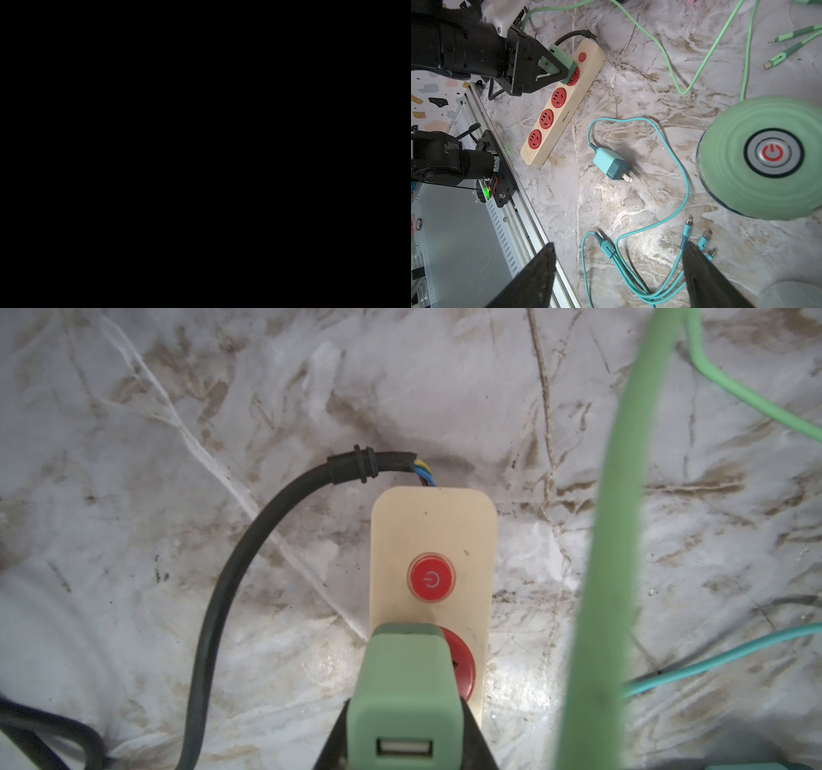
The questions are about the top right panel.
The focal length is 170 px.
Does the camera see the spot at <781, 180> at a greater distance than the spot at <707, 250>? Return a boolean.
False
Does the camera see the ribbed grinder @ <729, 171> at a greater distance than the spot at <479, 271>? Return a boolean.
False
Does the camera see the spot at <533, 199> at a greater distance than the spot at <609, 222>? Return a boolean.
True
Does the camera see the spot at <711, 231> at a greater distance than the spot at <806, 165>? Return a boolean.
True
